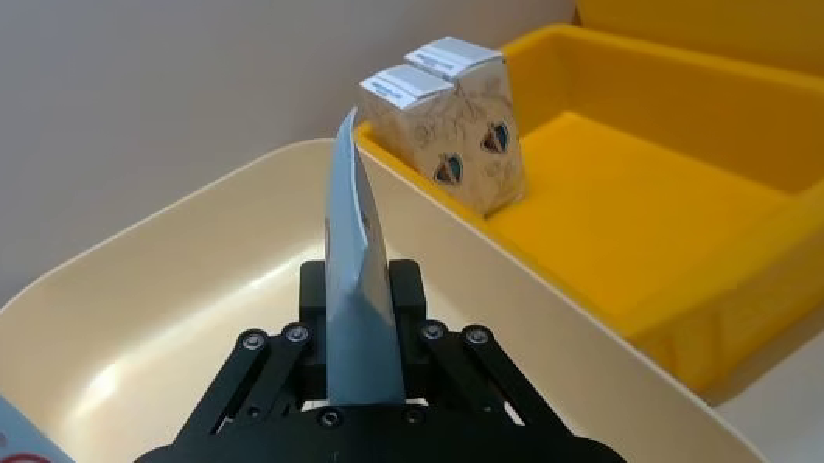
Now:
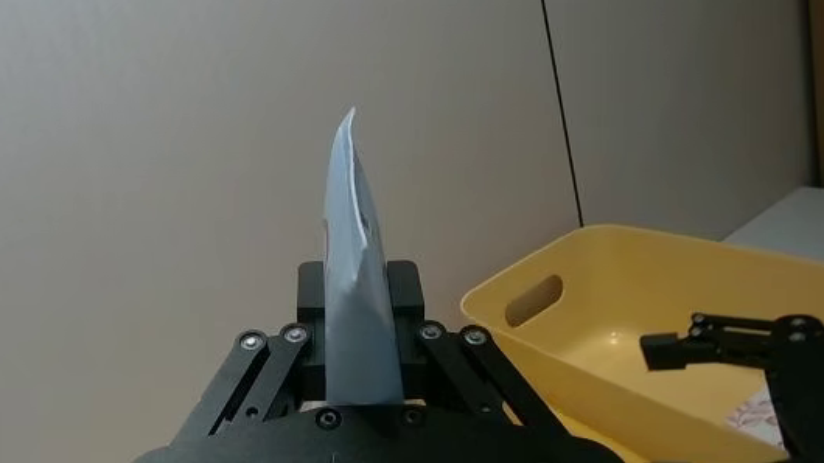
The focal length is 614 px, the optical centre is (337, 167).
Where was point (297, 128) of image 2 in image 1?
out of view
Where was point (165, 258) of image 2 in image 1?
out of view
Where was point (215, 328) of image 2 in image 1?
out of view
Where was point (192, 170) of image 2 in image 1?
out of view
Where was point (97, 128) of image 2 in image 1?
out of view
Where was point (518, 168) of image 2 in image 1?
out of view
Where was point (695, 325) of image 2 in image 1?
out of view
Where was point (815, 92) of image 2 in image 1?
out of view
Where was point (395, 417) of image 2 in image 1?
on the gripper
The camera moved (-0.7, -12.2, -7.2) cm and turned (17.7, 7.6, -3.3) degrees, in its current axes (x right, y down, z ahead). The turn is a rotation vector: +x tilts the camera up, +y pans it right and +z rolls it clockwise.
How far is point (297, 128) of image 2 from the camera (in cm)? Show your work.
Match in image 1: out of view, so can't triangulate
Depth by eye ≈ 46.2 cm
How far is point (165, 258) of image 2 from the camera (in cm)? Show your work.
Match in image 1: out of view, so can't triangulate
Depth by eye ≈ 42.4 cm
